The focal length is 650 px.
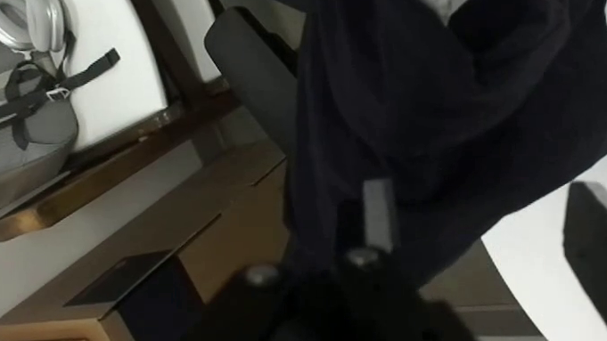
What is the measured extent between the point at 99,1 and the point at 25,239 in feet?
1.623

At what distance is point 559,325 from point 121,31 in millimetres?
695

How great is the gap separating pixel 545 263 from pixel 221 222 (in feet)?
2.264

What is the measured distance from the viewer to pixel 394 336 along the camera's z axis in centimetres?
9.7

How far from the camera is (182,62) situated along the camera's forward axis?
1.046 meters

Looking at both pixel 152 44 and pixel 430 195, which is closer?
pixel 430 195

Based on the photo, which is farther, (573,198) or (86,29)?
(86,29)

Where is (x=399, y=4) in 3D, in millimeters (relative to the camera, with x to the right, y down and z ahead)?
(29, -51, 196)

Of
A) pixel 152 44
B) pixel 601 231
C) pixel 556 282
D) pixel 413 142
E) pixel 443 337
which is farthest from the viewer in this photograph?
pixel 152 44

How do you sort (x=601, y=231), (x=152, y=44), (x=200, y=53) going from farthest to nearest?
(x=200, y=53) → (x=152, y=44) → (x=601, y=231)

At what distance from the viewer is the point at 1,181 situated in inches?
41.88

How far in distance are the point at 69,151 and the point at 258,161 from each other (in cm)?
40.3

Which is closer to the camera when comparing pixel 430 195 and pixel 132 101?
pixel 430 195

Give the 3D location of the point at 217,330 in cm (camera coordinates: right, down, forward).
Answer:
(-1.3, 2.6, 10.7)

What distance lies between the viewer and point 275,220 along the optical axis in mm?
1282

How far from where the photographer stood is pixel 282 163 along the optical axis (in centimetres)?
134.0

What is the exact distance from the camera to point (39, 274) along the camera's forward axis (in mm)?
1225

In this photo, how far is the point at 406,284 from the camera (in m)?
0.118

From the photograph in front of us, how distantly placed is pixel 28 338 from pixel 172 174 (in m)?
0.474

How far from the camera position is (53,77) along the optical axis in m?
1.067

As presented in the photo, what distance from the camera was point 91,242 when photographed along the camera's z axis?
4.256 ft

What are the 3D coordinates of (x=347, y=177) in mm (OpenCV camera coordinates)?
(16, 3, 240)

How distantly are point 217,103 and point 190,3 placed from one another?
0.554ft
